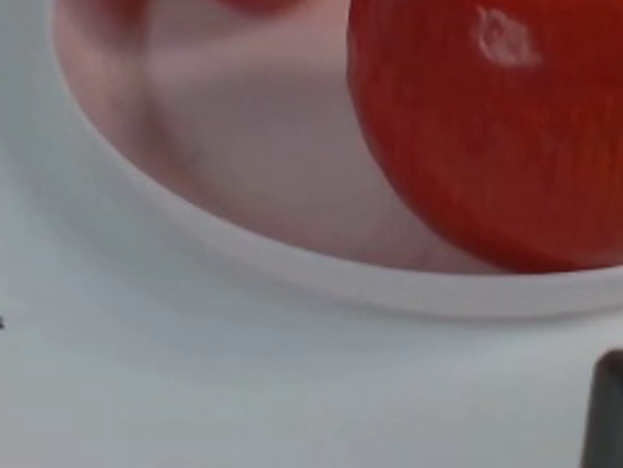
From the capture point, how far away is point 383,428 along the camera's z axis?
268 mm

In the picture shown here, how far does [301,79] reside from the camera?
33.1 cm

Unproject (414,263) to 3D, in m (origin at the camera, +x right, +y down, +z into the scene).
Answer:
(0.020, 0.006, 0.292)

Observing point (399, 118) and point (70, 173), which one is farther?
point (70, 173)

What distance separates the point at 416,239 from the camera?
29.6cm

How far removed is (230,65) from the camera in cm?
33.4

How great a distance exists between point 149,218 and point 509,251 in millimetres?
77

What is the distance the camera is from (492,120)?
0.249 m

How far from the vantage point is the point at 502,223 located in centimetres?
26.3

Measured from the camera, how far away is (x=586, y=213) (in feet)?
0.840

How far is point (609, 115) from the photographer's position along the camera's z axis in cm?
24.3

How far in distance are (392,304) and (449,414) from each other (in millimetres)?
23

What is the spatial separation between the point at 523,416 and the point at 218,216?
7.3cm

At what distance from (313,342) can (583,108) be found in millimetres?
72

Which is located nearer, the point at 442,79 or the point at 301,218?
the point at 442,79

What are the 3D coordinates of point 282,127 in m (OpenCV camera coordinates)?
(-0.006, -0.023, 0.320)

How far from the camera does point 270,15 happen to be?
346mm

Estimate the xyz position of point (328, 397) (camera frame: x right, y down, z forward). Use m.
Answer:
(0.003, 0.030, 0.273)

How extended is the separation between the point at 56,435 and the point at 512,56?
0.106 metres

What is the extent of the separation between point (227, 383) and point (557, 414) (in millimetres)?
60

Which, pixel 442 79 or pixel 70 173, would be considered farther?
pixel 70 173
